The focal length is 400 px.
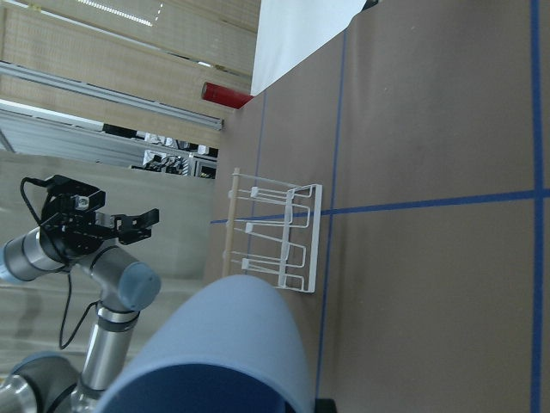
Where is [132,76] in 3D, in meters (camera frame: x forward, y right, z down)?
(1.633, -0.587, -0.531)

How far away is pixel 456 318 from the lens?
1.611 feet

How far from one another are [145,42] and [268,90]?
77.0cm

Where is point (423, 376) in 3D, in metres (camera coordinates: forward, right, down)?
(0.526, 0.197, 0.227)

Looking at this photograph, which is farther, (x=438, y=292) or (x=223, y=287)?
(x=438, y=292)

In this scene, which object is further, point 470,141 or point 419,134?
point 419,134

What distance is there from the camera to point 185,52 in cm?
165.4

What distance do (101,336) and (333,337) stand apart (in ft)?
1.324

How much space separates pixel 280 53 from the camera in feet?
4.705

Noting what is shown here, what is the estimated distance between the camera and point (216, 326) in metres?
0.139

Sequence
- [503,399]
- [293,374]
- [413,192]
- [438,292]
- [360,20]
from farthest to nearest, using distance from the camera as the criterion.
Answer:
[360,20] → [413,192] → [438,292] → [503,399] → [293,374]

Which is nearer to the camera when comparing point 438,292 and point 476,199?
point 476,199

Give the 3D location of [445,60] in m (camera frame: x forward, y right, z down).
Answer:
(0.559, 0.241, -0.204)

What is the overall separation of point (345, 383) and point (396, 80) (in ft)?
1.672

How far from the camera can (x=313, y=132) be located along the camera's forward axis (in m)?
0.869

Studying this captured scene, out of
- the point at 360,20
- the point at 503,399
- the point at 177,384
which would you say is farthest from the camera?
the point at 360,20

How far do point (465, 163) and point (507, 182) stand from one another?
6.6 cm

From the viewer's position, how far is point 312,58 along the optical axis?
0.918m

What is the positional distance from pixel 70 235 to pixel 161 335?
0.554m

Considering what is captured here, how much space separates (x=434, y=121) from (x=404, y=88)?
9.6 centimetres

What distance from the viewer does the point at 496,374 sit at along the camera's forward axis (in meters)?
0.434

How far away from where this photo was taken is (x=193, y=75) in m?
1.697

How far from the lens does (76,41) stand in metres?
1.531
